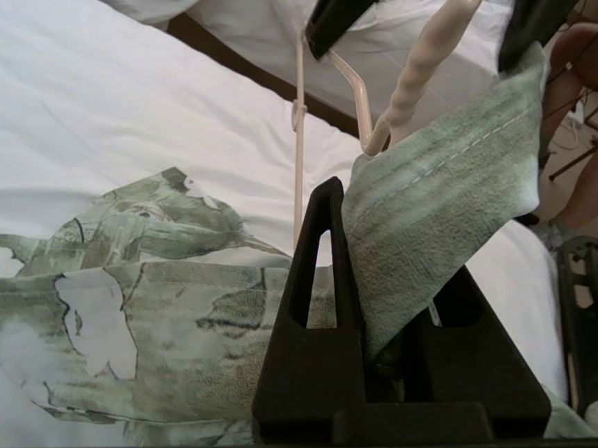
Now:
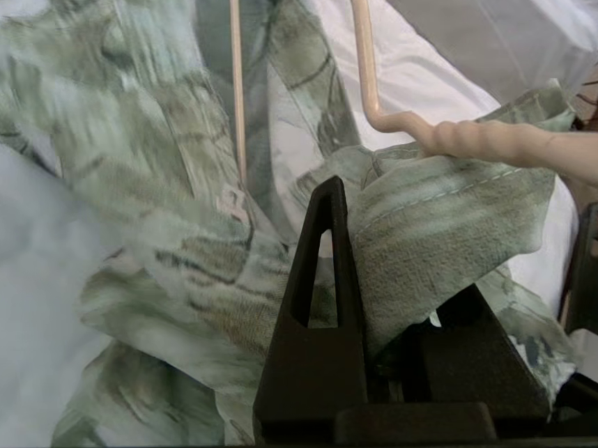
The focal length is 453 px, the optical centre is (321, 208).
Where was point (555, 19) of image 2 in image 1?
[469, 57]
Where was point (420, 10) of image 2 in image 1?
[342, 80]
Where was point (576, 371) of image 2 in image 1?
out of view
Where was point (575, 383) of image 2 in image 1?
out of view
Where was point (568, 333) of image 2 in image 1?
[582, 408]
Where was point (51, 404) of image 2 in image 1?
out of view
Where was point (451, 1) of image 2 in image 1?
[368, 65]
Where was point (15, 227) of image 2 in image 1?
out of view
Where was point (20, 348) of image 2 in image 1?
out of view
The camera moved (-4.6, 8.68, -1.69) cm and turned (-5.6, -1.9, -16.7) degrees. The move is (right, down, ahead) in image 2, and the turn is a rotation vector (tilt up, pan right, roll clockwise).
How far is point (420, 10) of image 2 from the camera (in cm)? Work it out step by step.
Match in image 1: (342, 80)
Lens distortion: small
With the camera's turn undone = (342, 80) rotated by (5.6, 1.9, 16.7) degrees = (402, 45)
Disparity in y = 45 - 10 = 35 px
Pixels from centre = 45 - 208 = -163 px
Depth = (focal length · move down - pixels from centre · move ahead) / disparity = (453 · 8.68 - (-163) · (-1.69)) / 35 = (3932.04 - 275.47) / 35 = 3656.57 / 35 = 104.5 cm
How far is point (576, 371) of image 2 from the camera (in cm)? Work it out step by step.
Match in image 1: out of view, so can't triangulate
Estimated depth ≈ 40.7 cm
